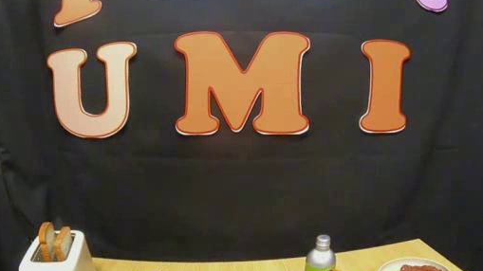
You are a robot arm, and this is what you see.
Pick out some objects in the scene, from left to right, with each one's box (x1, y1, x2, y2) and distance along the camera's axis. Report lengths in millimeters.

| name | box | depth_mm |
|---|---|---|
| orange letter | [47, 42, 137, 138] | 757 |
| orange letter | [174, 32, 310, 136] | 769 |
| orange letter | [360, 40, 411, 134] | 772 |

